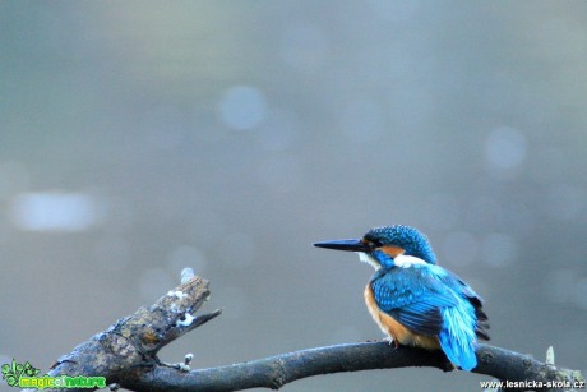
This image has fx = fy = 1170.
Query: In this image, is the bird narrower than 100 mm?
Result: Yes
